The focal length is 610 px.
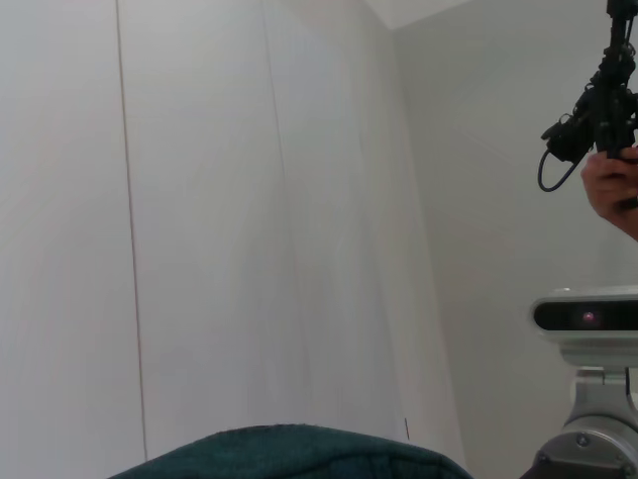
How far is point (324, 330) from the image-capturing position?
1.023 metres

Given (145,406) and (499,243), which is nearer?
(145,406)

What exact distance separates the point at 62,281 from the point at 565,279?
4.223 ft

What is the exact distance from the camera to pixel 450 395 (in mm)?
1561

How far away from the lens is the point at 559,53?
1653mm

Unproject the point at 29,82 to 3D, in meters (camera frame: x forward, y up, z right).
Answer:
(0.607, 0.154, -0.283)

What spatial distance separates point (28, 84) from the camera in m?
0.605

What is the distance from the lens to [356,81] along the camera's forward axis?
4.830 feet

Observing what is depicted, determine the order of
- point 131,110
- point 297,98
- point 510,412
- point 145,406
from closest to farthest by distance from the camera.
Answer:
point 145,406
point 131,110
point 297,98
point 510,412

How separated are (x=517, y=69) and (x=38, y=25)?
1366 mm

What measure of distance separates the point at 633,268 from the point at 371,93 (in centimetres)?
75.8

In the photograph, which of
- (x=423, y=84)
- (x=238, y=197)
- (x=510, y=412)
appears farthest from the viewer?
(x=423, y=84)

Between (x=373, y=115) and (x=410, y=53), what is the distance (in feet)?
1.414

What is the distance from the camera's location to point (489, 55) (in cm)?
173.7

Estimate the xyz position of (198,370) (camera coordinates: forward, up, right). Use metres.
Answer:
(0.721, -0.154, -0.141)

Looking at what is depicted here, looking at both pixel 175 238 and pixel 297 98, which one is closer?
pixel 175 238

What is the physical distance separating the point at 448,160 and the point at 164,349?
122.7 cm

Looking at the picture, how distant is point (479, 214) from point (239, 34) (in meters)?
0.904

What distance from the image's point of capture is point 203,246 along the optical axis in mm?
786

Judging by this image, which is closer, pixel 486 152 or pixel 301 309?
pixel 301 309

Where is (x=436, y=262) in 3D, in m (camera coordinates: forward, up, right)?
(1.689, -0.062, 0.322)

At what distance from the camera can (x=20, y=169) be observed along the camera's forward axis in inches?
22.60

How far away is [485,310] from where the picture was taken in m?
1.611
